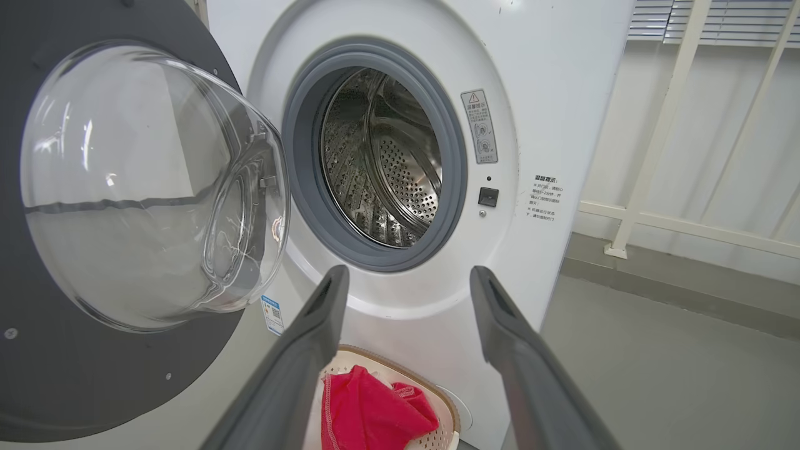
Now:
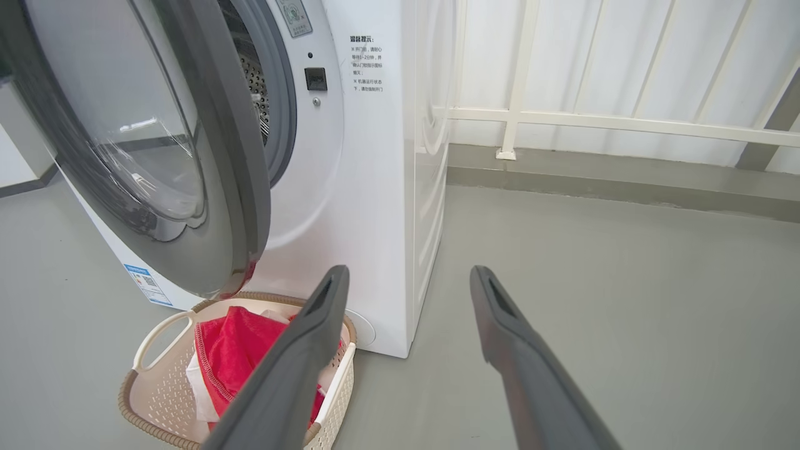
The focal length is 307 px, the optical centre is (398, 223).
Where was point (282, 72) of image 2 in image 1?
[458, 185]
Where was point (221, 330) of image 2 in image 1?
[346, 387]
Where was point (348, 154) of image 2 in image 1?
[502, 262]
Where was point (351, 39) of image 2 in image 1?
[536, 177]
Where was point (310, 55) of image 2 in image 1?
[488, 178]
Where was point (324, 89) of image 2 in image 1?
[492, 205]
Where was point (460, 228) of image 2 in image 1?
[559, 323]
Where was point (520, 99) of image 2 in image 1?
[639, 200]
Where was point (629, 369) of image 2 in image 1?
out of view
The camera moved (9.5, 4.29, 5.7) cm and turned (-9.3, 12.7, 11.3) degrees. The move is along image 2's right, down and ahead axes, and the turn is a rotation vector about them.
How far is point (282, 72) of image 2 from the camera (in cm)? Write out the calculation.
Match in image 1: (458, 185)
Lens distortion: small
With the camera's turn undone = (458, 185) rotated by (9.3, -12.7, -11.3) degrees = (377, 129)
Disparity in x = 377 − 282 = 95 px
Pixels from centre = 377 − 398 = -21 px
Depth = (focal length × move right − pixels from centre × move ahead) / disparity = (307 × 9.5 − (-21) × 5.7) / 95 = (2916.5 − (-119.7)) / 95 = 3036.2 / 95 = 32.0 cm
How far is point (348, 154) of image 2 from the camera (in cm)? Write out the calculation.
Match in image 1: (502, 262)
Lens distortion: small
With the camera's turn undone = (502, 262) rotated by (9.3, -12.7, -11.3) degrees = (431, 198)
Disparity in x = 431 − 348 = 83 px
Pixels from centre = 431 − 398 = 33 px
Depth = (focal length × move right − pixels from centre × move ahead) / disparity = (307 × 9.5 − 33 × 5.7) / 83 = (2916.5 − 188.1) / 83 = 2728.4 / 83 = 32.9 cm
